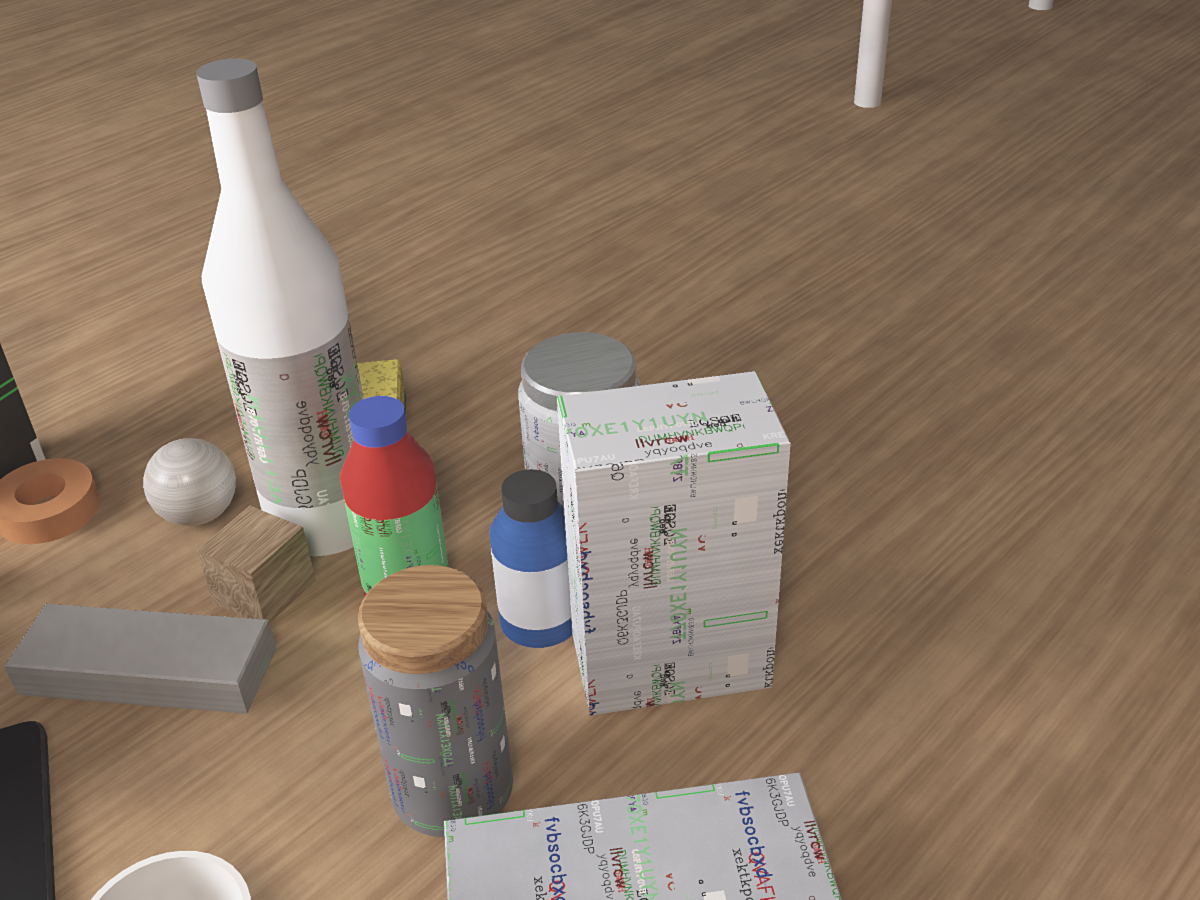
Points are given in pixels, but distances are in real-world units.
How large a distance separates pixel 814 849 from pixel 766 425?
0.196 metres

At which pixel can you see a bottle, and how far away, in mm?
[531, 561], 682 mm

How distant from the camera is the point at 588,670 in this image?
25.99 inches

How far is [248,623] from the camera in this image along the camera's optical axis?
2.333 ft

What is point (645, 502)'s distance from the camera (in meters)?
0.596

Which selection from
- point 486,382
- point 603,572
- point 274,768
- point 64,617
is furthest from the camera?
point 486,382

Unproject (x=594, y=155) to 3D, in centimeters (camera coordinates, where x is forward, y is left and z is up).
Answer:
(124.6, 0.5, 29.3)

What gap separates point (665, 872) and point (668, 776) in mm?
90

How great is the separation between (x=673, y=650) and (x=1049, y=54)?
104.6 centimetres

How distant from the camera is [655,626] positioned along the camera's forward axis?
0.649 m

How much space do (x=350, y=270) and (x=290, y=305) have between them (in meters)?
0.405

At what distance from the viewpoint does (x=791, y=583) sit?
2.490ft

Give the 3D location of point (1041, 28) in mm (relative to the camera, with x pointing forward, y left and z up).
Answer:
(1482, -522, 498)

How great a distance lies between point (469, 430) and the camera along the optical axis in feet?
2.927

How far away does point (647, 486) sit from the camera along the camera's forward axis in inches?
23.24

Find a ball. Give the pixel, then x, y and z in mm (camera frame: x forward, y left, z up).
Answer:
[189,482], at (783, 256, -20)

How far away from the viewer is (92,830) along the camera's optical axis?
0.635m

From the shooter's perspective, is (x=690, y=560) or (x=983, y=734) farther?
(x=983, y=734)

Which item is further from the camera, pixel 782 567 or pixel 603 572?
pixel 782 567
